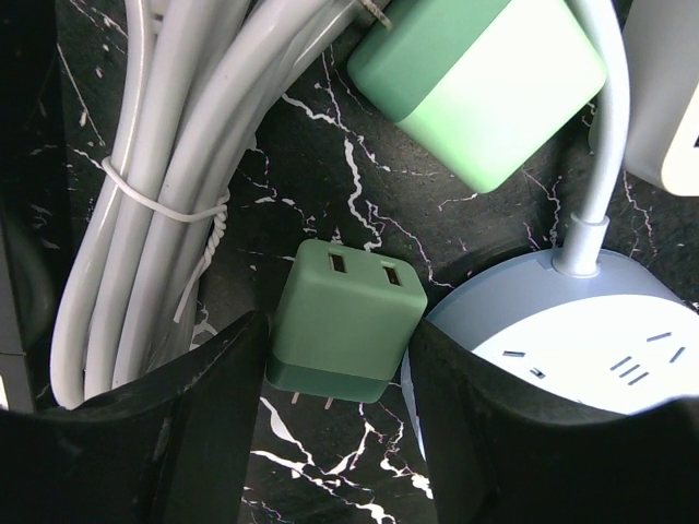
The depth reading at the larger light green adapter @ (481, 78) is 9.0 centimetres.
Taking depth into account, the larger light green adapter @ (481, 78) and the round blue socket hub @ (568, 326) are 8.1 centimetres apart.
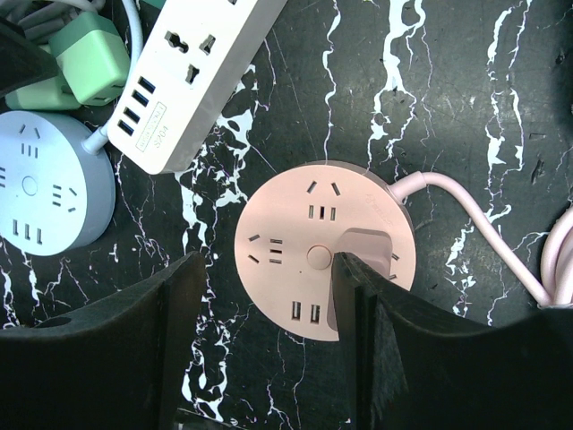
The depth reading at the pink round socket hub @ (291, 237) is 20.8 centimetres.
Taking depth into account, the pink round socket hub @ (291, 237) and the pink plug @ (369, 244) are 5.1 centimetres apart.
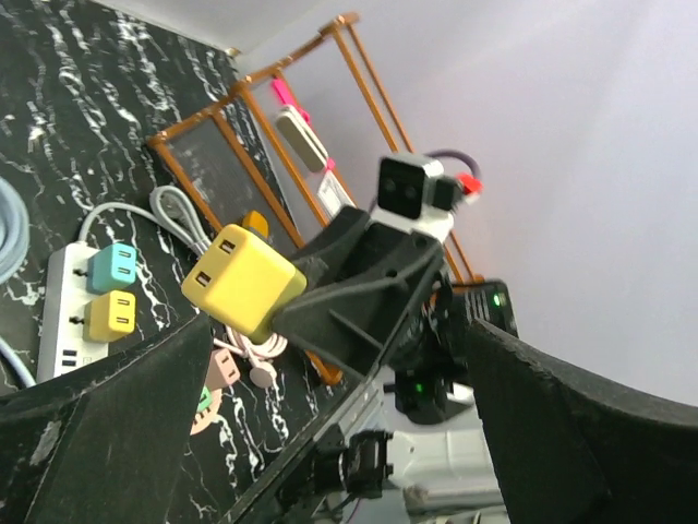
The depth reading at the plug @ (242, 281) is 18.8 centimetres.
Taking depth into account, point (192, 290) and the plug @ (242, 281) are 2.2 centimetres apart.
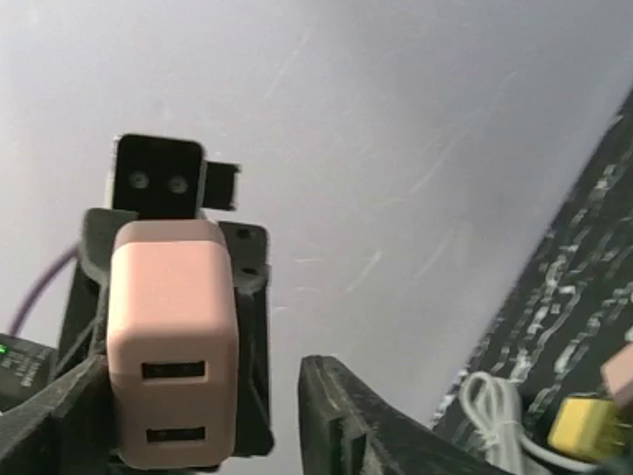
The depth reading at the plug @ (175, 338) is 11.8 centimetres.
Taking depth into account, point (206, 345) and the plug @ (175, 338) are 0.6 centimetres apart.
